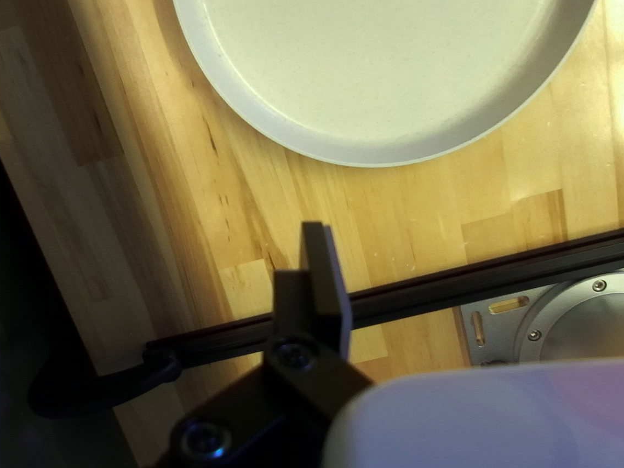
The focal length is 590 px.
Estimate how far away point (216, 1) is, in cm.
35.4
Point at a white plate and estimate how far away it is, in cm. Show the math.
Pixel: (377, 44)
Opposite edges: (193, 52), (567, 52)
Apparent size = 567 - 193 = 374 px
Actual size ≈ 22.5 cm
Depth = focal length * actual size / apparent size = 590 * 22.5 / 374 = 35.5 cm
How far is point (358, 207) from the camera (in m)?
0.404
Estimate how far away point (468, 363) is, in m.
0.446
